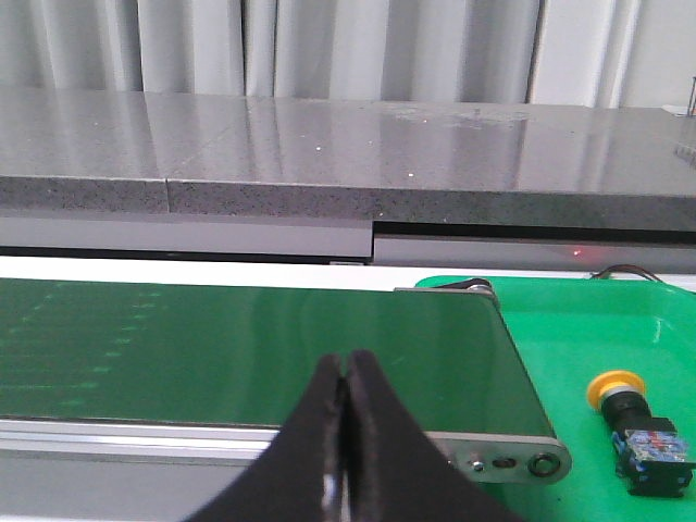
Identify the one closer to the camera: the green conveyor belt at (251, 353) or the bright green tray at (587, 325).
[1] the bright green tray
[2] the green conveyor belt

[2] the green conveyor belt

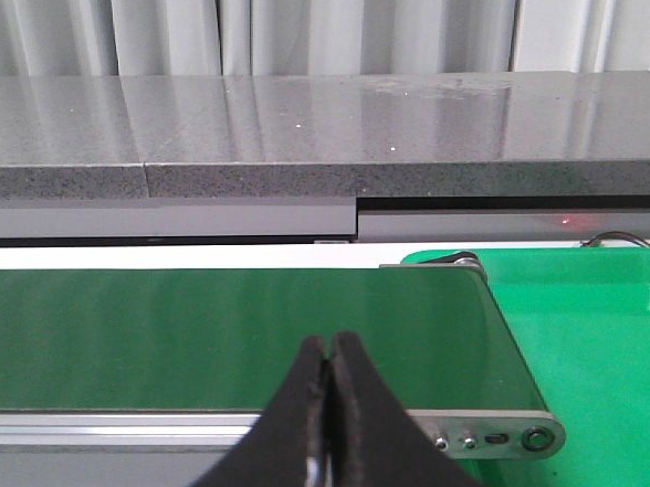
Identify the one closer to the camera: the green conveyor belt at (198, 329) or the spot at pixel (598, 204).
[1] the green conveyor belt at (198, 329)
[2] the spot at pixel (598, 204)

[1] the green conveyor belt at (198, 329)

